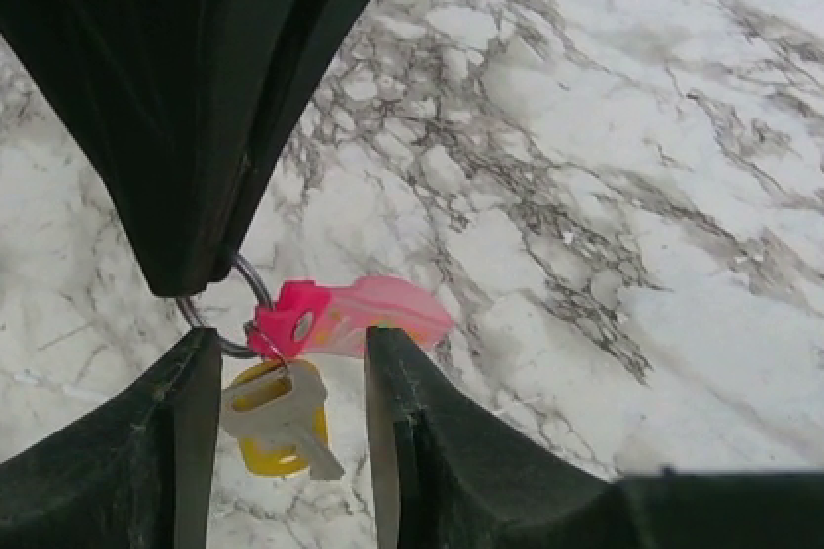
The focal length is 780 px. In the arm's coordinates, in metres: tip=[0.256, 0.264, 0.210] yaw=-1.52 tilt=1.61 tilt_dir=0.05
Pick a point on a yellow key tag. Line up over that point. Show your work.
Yellow key tag: pixel (273, 417)
Where the gripper would land: (305, 423)
Error right in the picture ≈ -0.008 m
Error up in the picture ≈ 0.002 m
Picture right, in the arm's axes = (cos(yaw), sin(yaw)) = (cos(-1.52), sin(-1.52)) = (0.051, -0.999)
Picture up, in the arm's axes = (-sin(yaw), cos(yaw)) = (0.999, 0.051)
Move = error right × picture right + error up × picture up = -0.008 × (0.051, -0.999) + 0.002 × (0.999, 0.051) = (0.002, 0.008) m
New position = tip + move = (0.256, 0.264) + (0.002, 0.008) = (0.258, 0.272) m
Distance to move = √(0.002² + 0.008²) = 0.008 m
Lined up already (within 0.02 m)? 0.008 < 0.02, so yes
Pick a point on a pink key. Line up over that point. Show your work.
Pink key: pixel (313, 318)
Where the gripper would land: (305, 423)
Error right in the picture ≈ 0.003 m
Error up in the picture ≈ 0.018 m
Picture right, in the arm's axes = (cos(yaw), sin(yaw)) = (cos(-1.52), sin(-1.52)) = (0.051, -0.999)
Picture up, in the arm's axes = (-sin(yaw), cos(yaw)) = (0.999, 0.051)
Move = error right × picture right + error up × picture up = 0.003 × (0.051, -0.999) + 0.018 × (0.999, 0.051) = (0.018, -0.002) m
New position = tip + move = (0.256, 0.264) + (0.018, -0.002) = (0.274, 0.262) m
Distance to move = √(0.018² + (-0.002)²) = 0.018 m
Lined up already (within 0.02 m)? 0.018 < 0.02, so yes
